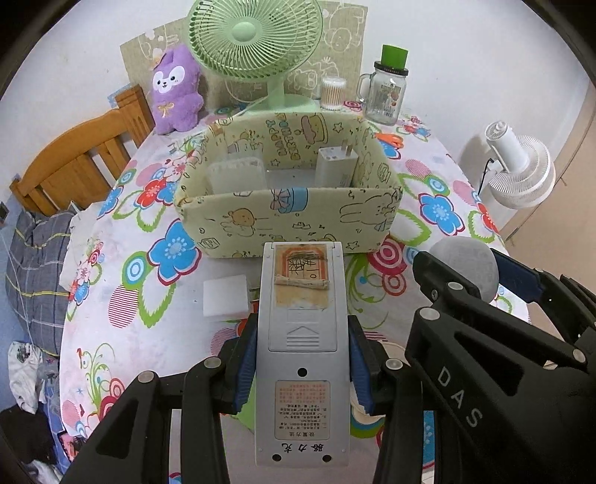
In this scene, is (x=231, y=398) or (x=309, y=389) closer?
(x=231, y=398)

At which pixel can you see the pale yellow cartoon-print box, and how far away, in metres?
(298, 220), 0.190 metres

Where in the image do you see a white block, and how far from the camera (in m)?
[225, 295], 0.205 m

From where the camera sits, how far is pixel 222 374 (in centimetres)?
7.1

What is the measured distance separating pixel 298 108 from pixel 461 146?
614mm

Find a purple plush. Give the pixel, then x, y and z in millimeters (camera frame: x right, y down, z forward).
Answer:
(175, 92), at (-271, -362, 338)

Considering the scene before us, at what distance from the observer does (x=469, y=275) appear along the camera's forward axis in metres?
0.104

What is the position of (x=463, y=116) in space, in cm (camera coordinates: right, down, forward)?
(52.3, -46.5, 48.6)

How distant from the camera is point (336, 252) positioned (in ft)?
0.398

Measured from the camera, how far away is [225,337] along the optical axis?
210mm

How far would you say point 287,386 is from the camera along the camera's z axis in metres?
0.089

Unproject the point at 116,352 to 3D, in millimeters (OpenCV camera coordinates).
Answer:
(-221, 110, 191)

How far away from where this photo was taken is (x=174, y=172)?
0.340 m

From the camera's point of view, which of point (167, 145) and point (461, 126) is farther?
point (461, 126)

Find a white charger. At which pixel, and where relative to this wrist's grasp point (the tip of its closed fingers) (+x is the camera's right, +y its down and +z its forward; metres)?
(336,164), offset (0.043, -0.148, 0.120)

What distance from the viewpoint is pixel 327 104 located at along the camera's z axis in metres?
0.436

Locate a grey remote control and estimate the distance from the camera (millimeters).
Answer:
(302, 335), 101 millimeters

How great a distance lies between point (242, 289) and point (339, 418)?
5.98 inches

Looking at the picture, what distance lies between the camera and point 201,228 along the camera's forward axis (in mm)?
193

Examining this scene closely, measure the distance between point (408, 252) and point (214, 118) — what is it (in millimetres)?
507

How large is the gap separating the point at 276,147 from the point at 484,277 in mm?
275

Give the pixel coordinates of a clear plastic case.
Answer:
(237, 173)

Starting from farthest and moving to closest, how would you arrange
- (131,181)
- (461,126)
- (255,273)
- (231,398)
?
(461,126) → (131,181) → (255,273) → (231,398)
